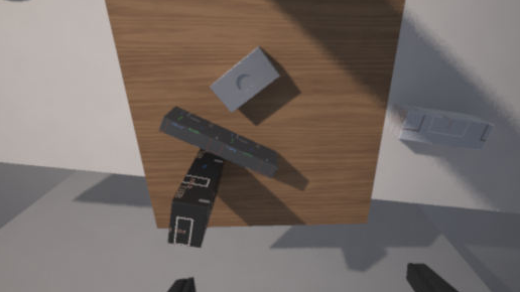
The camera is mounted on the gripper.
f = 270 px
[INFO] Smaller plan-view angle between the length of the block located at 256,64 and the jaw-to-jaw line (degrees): 34 degrees
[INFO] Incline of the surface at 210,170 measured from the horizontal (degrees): 90 degrees
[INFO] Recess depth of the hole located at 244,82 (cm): 0.4 centimetres
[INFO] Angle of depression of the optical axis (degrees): 66 degrees
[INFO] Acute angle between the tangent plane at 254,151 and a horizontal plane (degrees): 89 degrees
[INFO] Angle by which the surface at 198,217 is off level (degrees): 0 degrees
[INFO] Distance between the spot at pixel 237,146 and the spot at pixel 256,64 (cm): 9.9 centimetres
